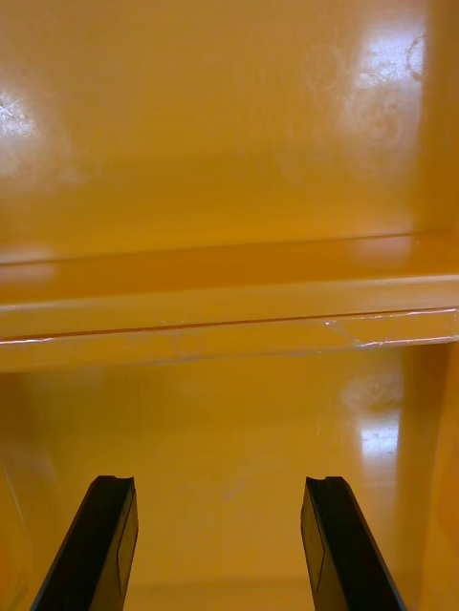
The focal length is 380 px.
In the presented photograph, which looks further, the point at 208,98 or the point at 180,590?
the point at 180,590

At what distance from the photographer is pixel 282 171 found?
198 millimetres

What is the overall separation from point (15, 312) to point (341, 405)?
7.71 inches

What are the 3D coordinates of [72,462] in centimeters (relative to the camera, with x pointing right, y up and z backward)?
(-10.3, -10.9, -26.0)

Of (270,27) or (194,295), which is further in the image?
(270,27)

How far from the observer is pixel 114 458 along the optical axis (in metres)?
0.258

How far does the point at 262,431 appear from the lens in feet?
0.824

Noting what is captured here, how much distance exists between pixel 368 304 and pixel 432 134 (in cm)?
10.9

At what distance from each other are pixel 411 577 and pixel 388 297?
272 millimetres

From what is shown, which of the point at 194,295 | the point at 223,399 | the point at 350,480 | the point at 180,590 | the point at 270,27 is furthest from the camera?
the point at 180,590

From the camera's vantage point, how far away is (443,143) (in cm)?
19.3

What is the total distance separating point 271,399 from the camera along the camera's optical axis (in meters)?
0.243

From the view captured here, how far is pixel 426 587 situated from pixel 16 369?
34.1 cm

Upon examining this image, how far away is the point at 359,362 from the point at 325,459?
0.076 meters

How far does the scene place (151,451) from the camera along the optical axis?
25.6cm

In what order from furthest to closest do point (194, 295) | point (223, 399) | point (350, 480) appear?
point (350, 480), point (223, 399), point (194, 295)

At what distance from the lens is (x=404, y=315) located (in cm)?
15.2

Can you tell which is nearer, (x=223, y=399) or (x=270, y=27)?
(x=270, y=27)

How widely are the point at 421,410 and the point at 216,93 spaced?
8.96 inches

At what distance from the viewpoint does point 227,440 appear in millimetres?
253

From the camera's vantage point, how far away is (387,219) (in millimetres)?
205

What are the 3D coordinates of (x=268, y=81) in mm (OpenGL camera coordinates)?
(23, 110, -184)

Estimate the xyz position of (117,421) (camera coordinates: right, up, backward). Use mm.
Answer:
(-69, -77, -249)
